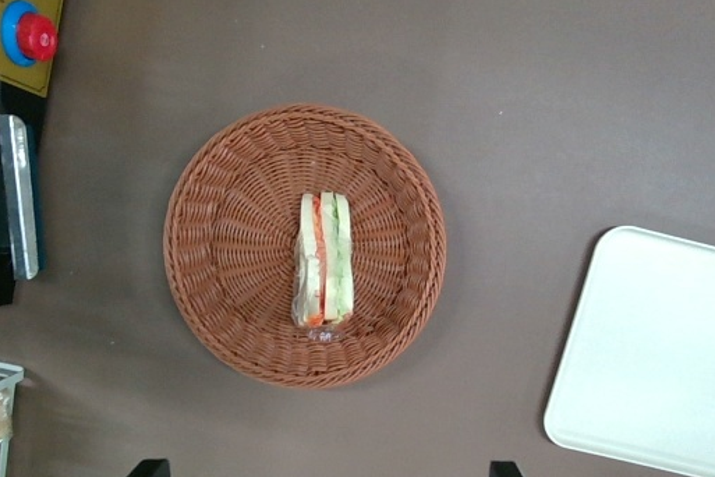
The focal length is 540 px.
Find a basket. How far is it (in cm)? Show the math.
Location: (233, 216)
Endpoints: (305, 105), (305, 387)
Size in pixels = 387 - 105 = 282 px
True size ~ 29.3 cm
Depth = focal length * true size / size in pixels = 540 * 29.3 / 282 = 56.1 cm
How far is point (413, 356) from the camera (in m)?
0.633
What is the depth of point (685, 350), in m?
0.621
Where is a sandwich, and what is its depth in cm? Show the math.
Location: (325, 288)
Endpoints: (323, 193), (323, 325)
Size in pixels = 325 - 193 = 132 px
True size ~ 13.8 cm
Depth = focal length * true size / size in pixels = 540 * 13.8 / 132 = 56.5 cm
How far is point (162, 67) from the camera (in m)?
0.590
